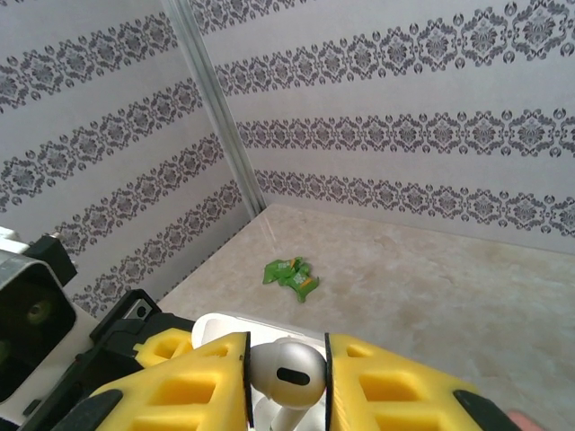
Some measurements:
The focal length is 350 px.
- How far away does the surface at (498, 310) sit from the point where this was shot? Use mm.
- Its depth is about 507 mm.
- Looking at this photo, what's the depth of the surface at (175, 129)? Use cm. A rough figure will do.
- About 79 cm from the camera.
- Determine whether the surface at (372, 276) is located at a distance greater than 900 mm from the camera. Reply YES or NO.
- NO
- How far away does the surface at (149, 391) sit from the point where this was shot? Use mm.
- Approximately 63 mm.
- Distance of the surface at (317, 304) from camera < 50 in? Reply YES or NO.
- YES
